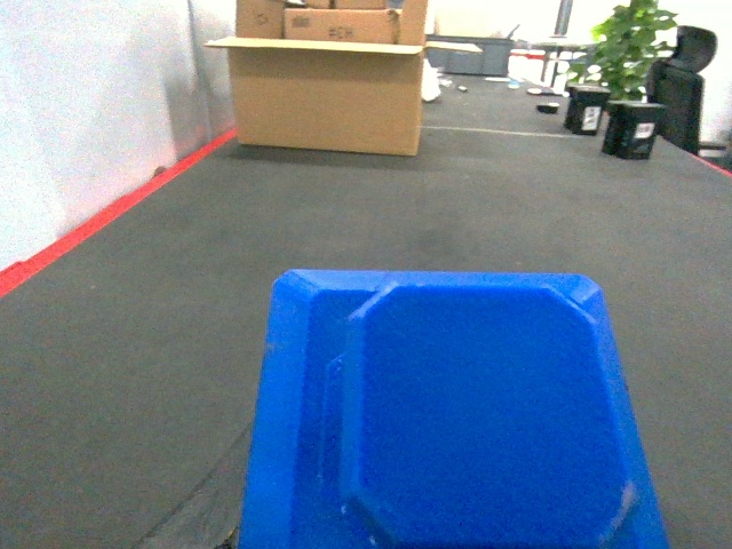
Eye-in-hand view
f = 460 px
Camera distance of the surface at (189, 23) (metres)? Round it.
It's 1.06 m away.
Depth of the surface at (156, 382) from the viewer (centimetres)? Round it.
Depth: 44 cm.
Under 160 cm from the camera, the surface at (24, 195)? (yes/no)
Yes
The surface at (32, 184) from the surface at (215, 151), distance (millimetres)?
520 mm
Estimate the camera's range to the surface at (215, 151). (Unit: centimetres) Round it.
That's 114 cm.
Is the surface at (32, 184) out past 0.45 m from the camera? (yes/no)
Yes
